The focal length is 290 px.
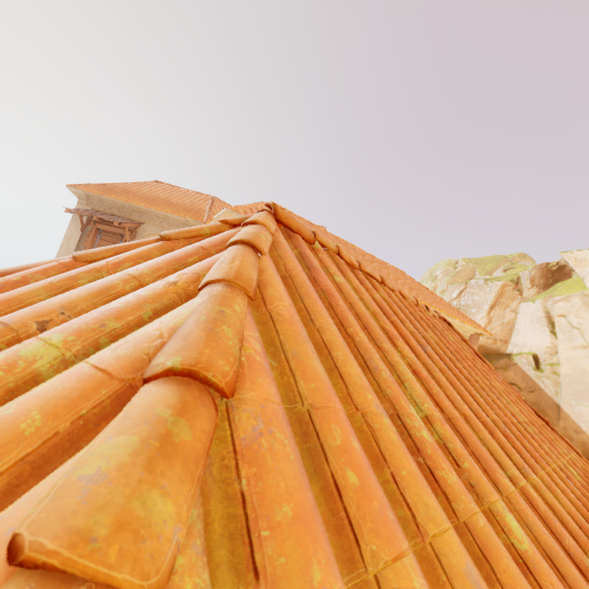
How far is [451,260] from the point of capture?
140 feet

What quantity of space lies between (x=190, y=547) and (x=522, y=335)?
20989mm

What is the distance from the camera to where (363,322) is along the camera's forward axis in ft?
5.67

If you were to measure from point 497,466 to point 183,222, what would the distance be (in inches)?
554

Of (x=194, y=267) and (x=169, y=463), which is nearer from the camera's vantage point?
(x=169, y=463)

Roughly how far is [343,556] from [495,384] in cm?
329

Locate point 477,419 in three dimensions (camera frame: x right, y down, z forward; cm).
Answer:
(108, 74, 174)

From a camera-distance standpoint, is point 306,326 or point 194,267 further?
point 306,326

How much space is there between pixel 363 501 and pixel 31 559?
2.00ft

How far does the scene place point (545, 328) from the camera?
49.4 ft

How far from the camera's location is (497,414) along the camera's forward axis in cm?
222

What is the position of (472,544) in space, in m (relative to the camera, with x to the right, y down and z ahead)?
(0.54, 0.75, 0.89)

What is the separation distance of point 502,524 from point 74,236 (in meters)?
16.6

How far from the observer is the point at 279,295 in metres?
1.19

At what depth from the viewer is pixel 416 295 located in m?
10.1

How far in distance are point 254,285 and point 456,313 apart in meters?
12.6

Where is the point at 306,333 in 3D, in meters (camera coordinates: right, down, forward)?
(0.05, 0.15, 1.15)

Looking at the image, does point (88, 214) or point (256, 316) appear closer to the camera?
point (256, 316)

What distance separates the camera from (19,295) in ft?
3.57

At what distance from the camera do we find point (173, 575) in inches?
14.9

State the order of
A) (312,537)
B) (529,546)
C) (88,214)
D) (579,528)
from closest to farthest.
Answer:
1. (312,537)
2. (529,546)
3. (579,528)
4. (88,214)

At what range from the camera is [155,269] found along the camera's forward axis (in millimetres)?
1240

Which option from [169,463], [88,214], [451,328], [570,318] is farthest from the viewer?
[570,318]
